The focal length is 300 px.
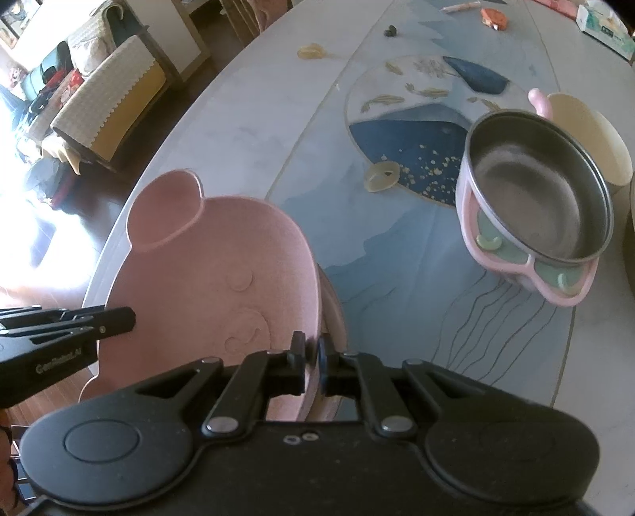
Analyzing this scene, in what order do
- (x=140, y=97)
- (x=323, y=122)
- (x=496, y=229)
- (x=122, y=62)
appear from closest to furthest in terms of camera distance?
1. (x=496, y=229)
2. (x=323, y=122)
3. (x=122, y=62)
4. (x=140, y=97)

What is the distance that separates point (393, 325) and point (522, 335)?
10.7cm

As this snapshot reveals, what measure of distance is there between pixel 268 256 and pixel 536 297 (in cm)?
21.1

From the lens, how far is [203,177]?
0.292 metres

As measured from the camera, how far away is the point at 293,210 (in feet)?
0.837

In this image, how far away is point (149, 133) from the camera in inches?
61.43

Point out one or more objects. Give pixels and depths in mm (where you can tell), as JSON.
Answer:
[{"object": "pink bear-shaped plate", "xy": [206, 270], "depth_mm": 200}, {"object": "cream bowl", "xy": [587, 135]}, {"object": "pink holder", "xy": [536, 206], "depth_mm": 184}]

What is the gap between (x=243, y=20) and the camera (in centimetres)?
70.0

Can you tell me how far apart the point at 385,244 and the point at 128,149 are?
1944 millimetres

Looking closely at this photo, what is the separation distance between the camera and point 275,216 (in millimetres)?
174

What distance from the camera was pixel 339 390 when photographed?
0.299 ft

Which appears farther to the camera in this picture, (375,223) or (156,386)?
(375,223)

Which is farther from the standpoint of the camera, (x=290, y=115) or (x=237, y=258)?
(x=290, y=115)

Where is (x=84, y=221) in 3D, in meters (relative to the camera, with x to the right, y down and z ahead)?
(-1.491, -0.319, 1.492)

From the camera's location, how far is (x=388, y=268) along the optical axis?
0.222 m

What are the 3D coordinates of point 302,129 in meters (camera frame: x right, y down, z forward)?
(-0.011, -0.148, 0.285)

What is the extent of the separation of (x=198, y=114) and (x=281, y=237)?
282 mm

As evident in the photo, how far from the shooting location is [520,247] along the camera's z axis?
13.8cm
